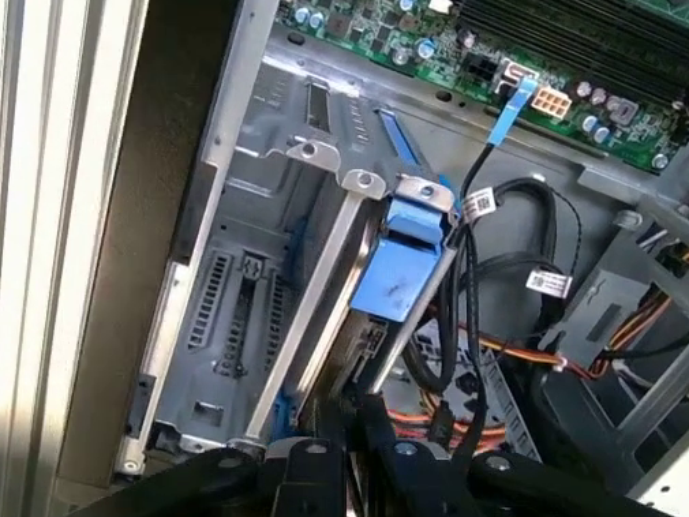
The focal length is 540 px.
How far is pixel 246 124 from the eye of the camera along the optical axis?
0.169 m

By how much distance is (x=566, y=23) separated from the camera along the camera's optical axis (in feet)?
0.879

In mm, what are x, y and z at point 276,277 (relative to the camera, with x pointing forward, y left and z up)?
(325, 42, -12)

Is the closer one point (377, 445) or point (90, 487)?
point (377, 445)

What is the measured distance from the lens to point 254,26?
0.414ft

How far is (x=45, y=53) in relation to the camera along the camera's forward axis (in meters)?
0.282

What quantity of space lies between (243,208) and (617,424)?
251mm

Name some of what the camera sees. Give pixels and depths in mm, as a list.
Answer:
- grey drive cage [228,318]: 270 mm
- disk [397,272]: 171 mm

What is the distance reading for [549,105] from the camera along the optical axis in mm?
280

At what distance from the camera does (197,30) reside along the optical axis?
0.119m

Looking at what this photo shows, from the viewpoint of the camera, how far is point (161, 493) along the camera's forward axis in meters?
0.097

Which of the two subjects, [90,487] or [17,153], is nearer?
[90,487]

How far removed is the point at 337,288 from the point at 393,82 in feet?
0.512

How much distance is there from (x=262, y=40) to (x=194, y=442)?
0.148 metres

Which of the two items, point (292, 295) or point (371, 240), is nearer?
point (371, 240)

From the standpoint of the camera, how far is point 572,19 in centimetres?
26.8

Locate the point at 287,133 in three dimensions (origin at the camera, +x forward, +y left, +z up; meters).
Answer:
(0.171, 0.018, 0.040)

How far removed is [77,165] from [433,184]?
244 mm
